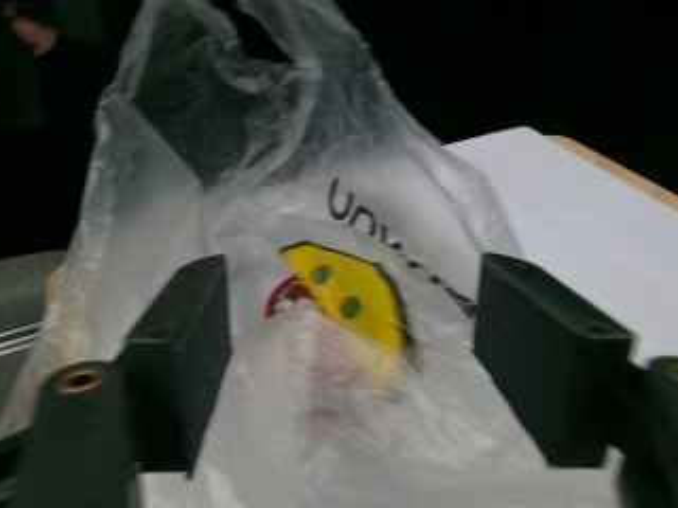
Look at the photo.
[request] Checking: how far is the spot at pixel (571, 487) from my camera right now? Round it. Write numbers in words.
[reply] Twenty-four centimetres
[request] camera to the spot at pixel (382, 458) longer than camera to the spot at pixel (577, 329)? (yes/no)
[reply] Yes
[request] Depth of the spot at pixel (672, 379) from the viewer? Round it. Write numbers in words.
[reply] Seven centimetres
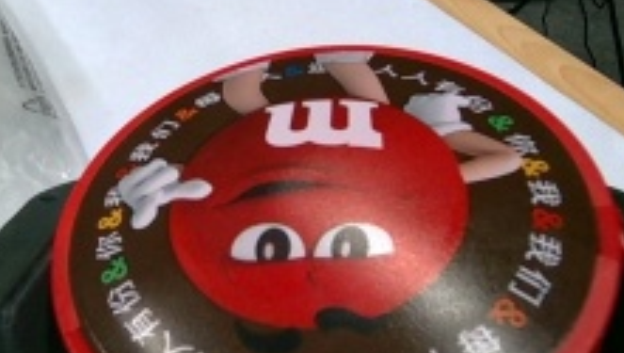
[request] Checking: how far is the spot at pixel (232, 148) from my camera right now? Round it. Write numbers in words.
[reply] Seven centimetres
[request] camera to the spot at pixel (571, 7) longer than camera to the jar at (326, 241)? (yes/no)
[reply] Yes
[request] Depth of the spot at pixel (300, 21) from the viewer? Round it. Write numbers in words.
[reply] Thirty-six centimetres
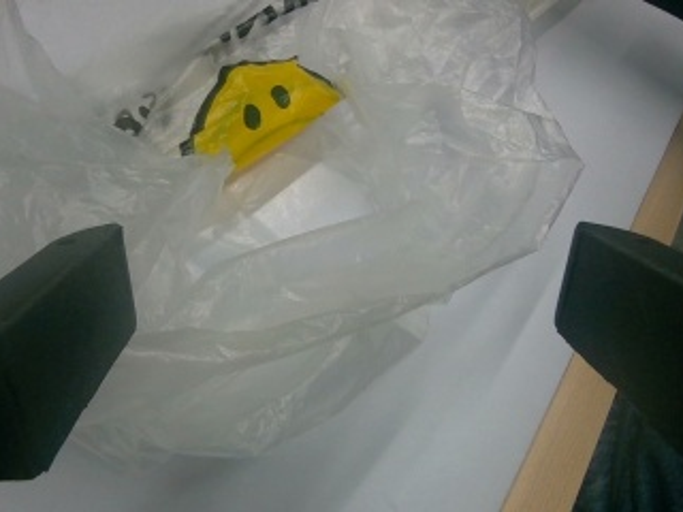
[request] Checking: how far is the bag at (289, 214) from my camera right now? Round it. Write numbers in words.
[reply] Twenty-four centimetres
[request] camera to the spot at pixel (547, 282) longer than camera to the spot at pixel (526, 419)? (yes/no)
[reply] Yes
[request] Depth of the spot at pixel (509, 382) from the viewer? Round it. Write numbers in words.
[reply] Twenty-three centimetres
